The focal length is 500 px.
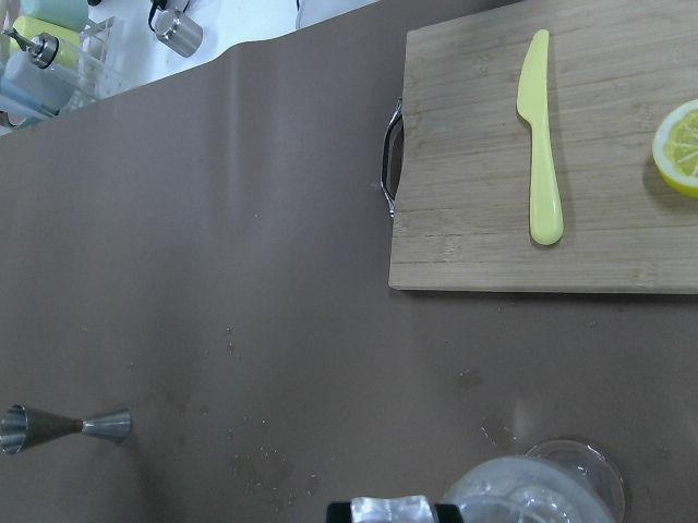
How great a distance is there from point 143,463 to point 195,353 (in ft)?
0.44

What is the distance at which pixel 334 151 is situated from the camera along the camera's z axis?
0.50 meters

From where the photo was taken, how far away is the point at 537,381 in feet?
1.19

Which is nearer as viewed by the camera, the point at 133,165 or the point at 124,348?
the point at 124,348

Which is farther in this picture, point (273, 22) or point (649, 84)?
point (273, 22)

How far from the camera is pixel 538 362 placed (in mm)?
365

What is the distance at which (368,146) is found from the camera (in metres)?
0.48

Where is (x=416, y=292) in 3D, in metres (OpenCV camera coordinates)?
(0.055, 0.028, 0.425)

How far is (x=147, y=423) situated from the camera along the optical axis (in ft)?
1.82

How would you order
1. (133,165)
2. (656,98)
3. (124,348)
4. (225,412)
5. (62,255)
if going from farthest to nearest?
(62,255) → (133,165) → (124,348) → (225,412) → (656,98)

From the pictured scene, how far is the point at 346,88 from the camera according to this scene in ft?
1.67

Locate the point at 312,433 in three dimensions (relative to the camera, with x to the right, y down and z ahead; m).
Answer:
(-0.034, 0.154, 0.448)

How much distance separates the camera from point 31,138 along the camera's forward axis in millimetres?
826

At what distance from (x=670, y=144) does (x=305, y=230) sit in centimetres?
30.8

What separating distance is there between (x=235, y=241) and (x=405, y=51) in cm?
25.9

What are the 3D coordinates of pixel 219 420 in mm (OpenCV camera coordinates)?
(-131, 160, 504)

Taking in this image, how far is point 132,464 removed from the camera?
554 millimetres

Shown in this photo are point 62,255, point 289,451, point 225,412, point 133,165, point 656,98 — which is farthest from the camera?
point 62,255

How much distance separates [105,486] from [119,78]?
637 millimetres

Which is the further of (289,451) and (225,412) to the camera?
(225,412)

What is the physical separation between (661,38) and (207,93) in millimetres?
475

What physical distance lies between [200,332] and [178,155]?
22.9 centimetres

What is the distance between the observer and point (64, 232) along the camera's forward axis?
71.6 centimetres
